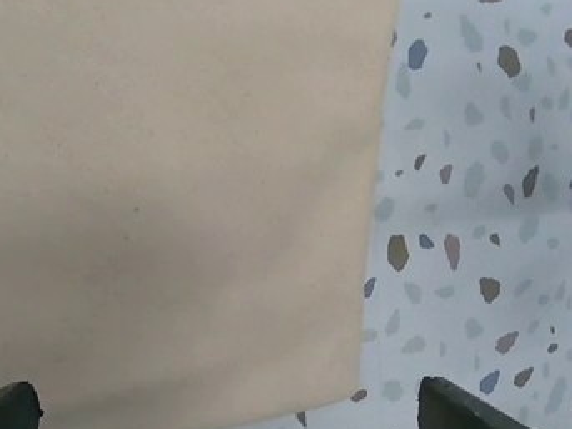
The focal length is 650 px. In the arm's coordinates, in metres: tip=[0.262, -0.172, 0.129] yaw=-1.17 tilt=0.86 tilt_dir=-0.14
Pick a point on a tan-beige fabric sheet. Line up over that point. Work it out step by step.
Tan-beige fabric sheet: at (65, 111)
Spot straight below the gripper: (82, 310)
Error right in the image ≈ -0.004 m
Error up in the image ≈ 0.073 m
Image right, in the arm's axes = (cos(yaw), sin(yaw)) = (cos(-1.17), sin(-1.17)) = (0.390, -0.921)
Image up, in the arm's axes = (-sin(yaw), cos(yaw)) = (0.921, 0.390)
Move = error right * image right + error up * image up = -0.004 * (0.390, -0.921) + 0.073 * (0.921, 0.390) = (0.066, 0.032) m
Target = tip + move = (0.262, -0.172) + (0.066, 0.032) = (0.328, -0.140) m
Length of the move = sqrt(0.066^2 + 0.032^2) = 0.073 m
Lined up to begin with (within 0.02 m)? 0.073 >= 0.02, so no
